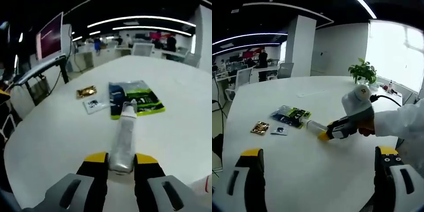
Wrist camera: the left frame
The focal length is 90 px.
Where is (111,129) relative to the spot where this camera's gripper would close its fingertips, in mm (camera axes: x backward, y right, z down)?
(-38, -23, -20)

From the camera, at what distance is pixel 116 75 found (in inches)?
14.54

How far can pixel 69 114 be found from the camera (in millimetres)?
214

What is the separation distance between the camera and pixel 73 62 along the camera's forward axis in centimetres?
328.9

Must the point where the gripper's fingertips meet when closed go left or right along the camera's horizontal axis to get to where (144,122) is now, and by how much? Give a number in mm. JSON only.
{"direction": "right", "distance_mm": 36}

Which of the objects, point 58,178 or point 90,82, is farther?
point 90,82

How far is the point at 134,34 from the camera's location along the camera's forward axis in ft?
9.13

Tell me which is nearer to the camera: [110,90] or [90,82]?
[110,90]

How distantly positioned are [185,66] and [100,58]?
2.38m

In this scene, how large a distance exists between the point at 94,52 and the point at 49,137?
283.9cm

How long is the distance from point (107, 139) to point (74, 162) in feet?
0.22

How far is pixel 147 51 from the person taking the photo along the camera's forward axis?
136.5 cm

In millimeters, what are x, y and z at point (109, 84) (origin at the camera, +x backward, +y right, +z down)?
(-300, 8, -70)

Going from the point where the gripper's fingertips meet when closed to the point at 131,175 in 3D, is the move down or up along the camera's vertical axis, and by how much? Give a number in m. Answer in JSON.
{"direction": "down", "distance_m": 0.028}

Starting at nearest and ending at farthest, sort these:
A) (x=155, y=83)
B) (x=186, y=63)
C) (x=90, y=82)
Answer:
(x=155, y=83)
(x=90, y=82)
(x=186, y=63)

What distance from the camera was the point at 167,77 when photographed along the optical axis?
0.31 meters

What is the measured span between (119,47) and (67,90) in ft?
7.72

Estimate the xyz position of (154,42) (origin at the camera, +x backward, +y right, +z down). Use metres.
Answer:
(-2.434, 1.587, -2.333)

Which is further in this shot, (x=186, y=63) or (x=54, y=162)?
(x=186, y=63)

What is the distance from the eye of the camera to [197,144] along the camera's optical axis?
0.295 feet

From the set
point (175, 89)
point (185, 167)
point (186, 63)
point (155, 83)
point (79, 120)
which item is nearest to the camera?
point (185, 167)

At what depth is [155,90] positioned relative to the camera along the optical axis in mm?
240

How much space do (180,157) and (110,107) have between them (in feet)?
0.56

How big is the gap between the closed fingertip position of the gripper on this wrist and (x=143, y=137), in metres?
0.03

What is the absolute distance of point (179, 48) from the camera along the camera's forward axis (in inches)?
83.54

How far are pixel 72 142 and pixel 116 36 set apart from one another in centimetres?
417.6

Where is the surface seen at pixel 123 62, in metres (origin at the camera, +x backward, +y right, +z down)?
(-0.567, 0.106, -0.291)
